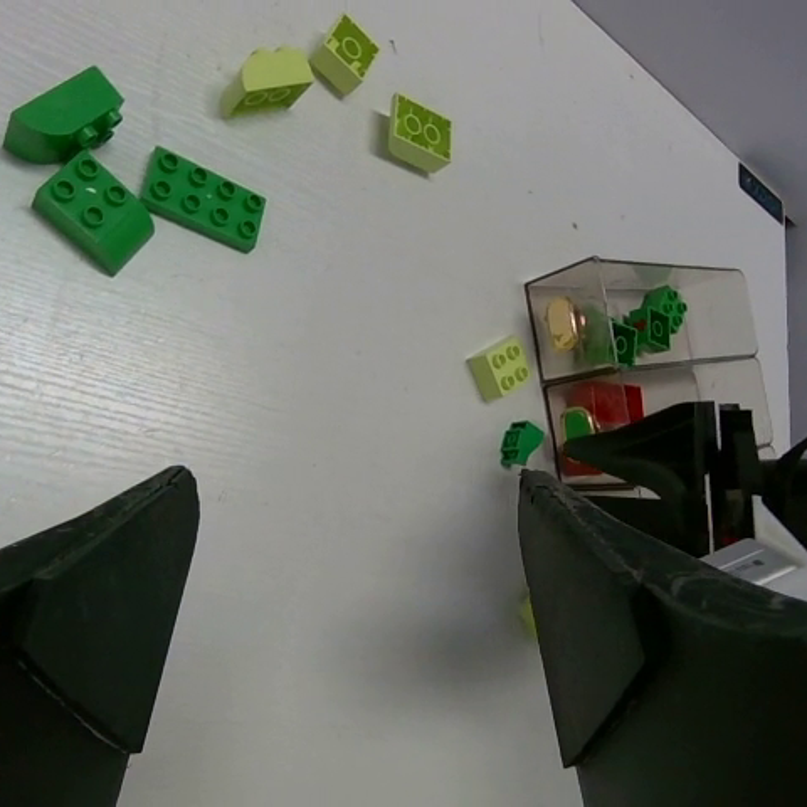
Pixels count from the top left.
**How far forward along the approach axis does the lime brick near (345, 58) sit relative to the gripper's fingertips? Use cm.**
About 33.7 centimetres

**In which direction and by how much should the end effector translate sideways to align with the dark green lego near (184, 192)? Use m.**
0.097 metres left

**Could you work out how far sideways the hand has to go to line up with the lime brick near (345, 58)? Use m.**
0.018 metres left

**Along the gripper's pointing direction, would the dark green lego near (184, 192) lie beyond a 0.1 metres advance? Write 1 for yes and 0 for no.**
1

